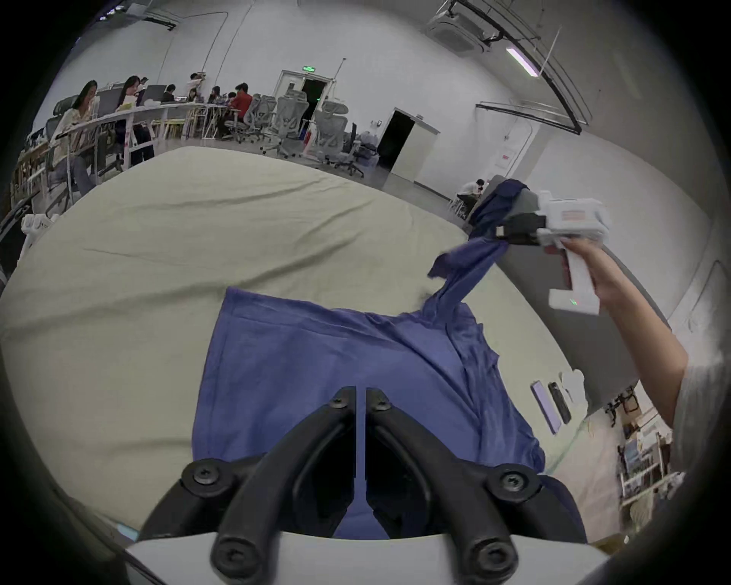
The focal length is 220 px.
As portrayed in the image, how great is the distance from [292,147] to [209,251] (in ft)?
14.656

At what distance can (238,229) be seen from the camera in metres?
0.427

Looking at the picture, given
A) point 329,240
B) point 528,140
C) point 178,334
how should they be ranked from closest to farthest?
point 178,334 < point 329,240 < point 528,140

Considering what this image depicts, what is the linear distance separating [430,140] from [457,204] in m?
2.409

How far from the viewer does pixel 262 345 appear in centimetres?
26.7

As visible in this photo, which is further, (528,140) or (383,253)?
(528,140)

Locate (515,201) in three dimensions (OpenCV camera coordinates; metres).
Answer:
(0.927, -0.570, 1.058)

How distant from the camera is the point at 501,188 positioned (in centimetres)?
110.4

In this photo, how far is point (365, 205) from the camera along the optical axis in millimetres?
889

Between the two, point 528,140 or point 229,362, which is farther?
point 528,140

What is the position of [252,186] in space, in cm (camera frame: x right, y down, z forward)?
(-38.6, -36.9, 62.3)

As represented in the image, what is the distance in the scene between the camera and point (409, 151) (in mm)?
6112

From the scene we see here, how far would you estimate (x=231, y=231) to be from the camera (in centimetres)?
41.0

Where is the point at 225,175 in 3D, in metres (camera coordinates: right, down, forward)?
(-0.520, -0.437, 0.617)

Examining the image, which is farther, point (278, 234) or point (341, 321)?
point (278, 234)

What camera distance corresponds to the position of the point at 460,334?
0.461 metres

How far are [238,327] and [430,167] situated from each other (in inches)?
317.82

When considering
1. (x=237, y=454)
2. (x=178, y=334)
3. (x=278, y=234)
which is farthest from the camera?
(x=278, y=234)

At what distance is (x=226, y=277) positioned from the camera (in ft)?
1.058

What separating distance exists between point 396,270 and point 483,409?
0.394 metres

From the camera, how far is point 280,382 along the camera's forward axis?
0.790 feet

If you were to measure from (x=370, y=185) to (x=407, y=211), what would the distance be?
3.077 metres

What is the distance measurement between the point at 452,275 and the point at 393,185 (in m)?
5.199
